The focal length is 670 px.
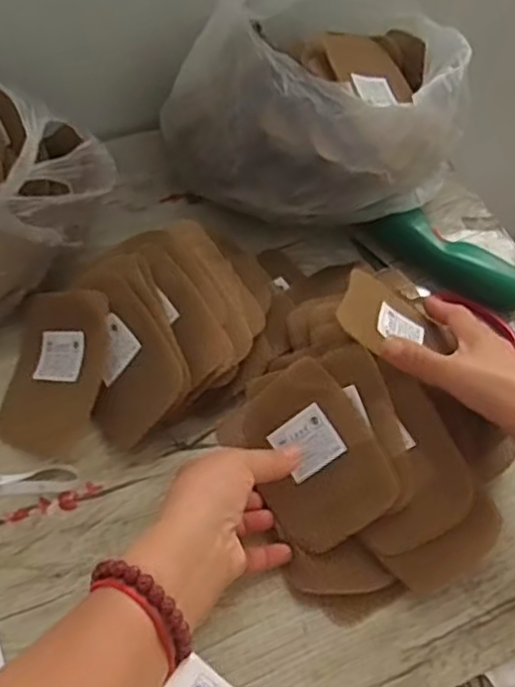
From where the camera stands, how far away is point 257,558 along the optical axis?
1.527 ft

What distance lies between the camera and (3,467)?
1.706 ft

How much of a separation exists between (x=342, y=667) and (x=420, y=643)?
2.22 inches

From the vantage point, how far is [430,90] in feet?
1.74

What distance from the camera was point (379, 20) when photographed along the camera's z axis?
26.60 inches

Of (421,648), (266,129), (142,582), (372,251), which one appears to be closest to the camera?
(142,582)

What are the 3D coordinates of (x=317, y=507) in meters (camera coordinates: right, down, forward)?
(0.042, 0.115, 0.476)

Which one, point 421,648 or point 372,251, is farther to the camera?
point 372,251

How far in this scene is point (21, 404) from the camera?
0.55 m

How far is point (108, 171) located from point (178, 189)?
121 millimetres

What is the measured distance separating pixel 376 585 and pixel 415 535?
0.142 ft

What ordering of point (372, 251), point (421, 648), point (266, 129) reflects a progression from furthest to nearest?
point (372, 251) > point (266, 129) > point (421, 648)

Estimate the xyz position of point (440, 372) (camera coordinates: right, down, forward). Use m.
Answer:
(0.122, 0.019, 0.443)

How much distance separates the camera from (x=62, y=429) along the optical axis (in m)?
0.54

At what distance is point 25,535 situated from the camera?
1.615ft

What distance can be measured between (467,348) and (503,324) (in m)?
0.16

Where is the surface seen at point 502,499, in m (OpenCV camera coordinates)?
(0.189, 0.120, 0.515)

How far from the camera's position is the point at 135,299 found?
523 millimetres

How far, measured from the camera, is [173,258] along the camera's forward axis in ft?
1.75

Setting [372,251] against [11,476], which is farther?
[372,251]

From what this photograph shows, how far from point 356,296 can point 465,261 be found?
0.16m

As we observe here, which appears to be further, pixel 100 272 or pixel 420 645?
pixel 100 272

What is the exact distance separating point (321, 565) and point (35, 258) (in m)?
0.32
